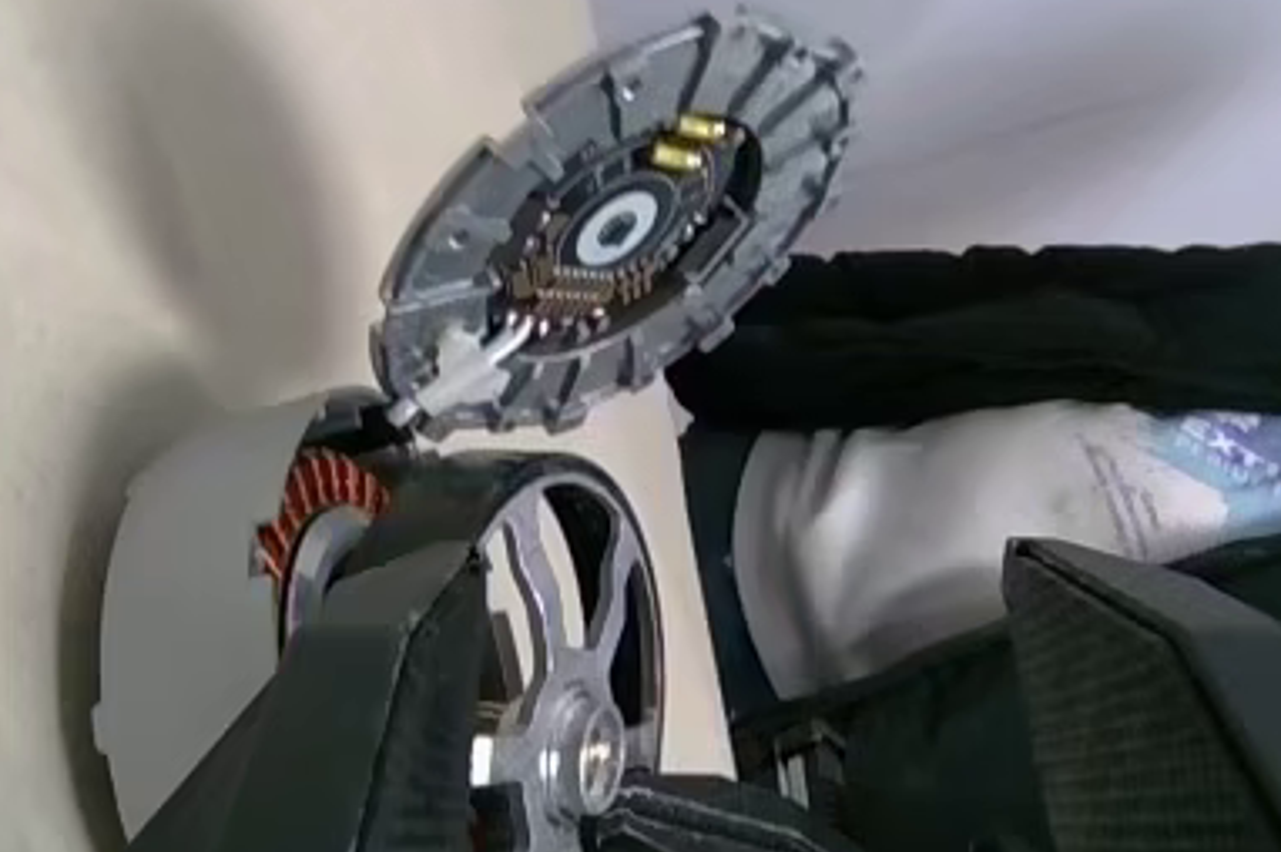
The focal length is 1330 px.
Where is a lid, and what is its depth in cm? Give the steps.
Location: (595, 243)
Opposite edges: (378, 365), (858, 76)
Size in the image = √((858 - 378)² + (365 - 76)²) = 560 px
True size ≈ 8.6 cm
Distance = focal length · true size / size in the image = 1330 · 8.6 / 560 = 20.4 cm
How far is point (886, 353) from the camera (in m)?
0.887
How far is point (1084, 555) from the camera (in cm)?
10.2
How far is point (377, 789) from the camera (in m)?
0.071
